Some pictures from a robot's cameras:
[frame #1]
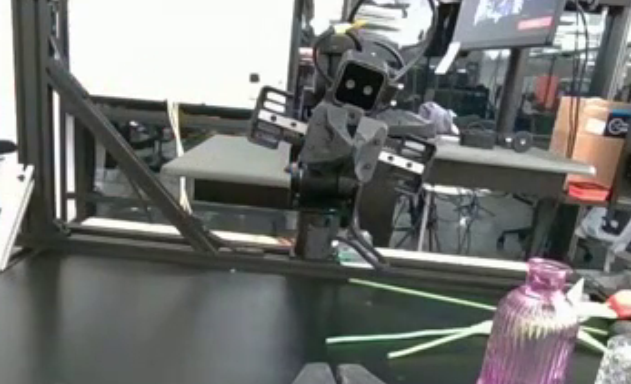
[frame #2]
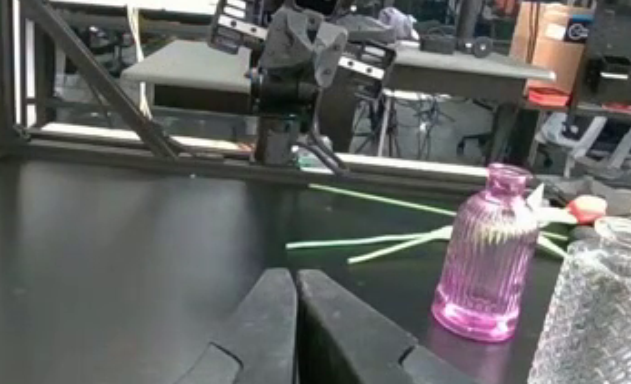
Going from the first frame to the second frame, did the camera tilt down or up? Down
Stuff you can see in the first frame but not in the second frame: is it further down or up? Up
